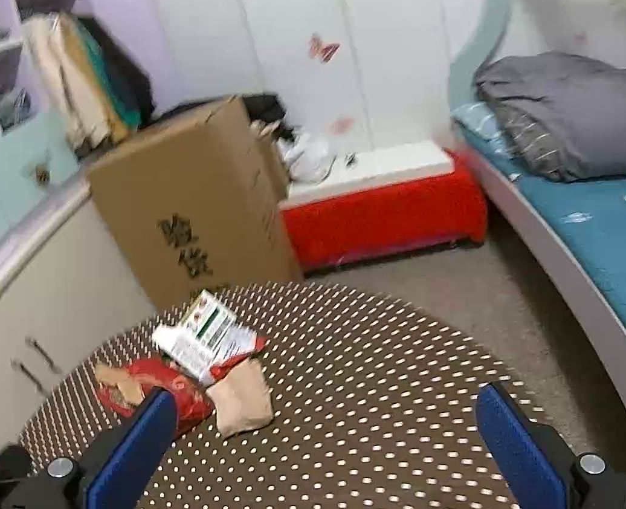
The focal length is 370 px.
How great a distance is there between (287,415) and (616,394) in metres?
1.044

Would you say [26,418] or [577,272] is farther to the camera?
[577,272]

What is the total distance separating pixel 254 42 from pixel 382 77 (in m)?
0.553

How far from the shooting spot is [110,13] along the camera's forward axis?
3.767ft

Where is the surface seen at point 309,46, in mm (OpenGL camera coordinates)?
(-21, 860, -1365)

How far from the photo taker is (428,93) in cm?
145.1

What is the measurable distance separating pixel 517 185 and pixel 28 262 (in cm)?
137.9

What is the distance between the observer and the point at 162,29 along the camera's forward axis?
1.284m

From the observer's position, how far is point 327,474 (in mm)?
224

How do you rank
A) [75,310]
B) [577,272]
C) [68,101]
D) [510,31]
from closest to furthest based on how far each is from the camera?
1. [577,272]
2. [75,310]
3. [68,101]
4. [510,31]

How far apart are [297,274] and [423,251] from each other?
0.547 meters

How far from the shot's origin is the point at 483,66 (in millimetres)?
1331

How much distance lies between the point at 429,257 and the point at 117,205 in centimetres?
118.9

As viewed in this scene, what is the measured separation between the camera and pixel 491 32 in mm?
1248

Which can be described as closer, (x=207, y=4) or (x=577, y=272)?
(x=577, y=272)

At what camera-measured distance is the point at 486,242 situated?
1.477 m

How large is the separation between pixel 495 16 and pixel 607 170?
0.830 metres

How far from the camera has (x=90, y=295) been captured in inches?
35.68

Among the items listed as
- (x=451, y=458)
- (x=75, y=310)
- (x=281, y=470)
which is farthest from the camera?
(x=75, y=310)

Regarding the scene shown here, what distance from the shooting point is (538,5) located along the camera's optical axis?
1.143 m

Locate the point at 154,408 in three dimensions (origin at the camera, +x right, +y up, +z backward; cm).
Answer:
(-4.5, -4.3, -9.2)

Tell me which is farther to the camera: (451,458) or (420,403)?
(420,403)

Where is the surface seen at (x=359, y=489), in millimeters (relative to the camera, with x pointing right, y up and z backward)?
(29, -154, -208)
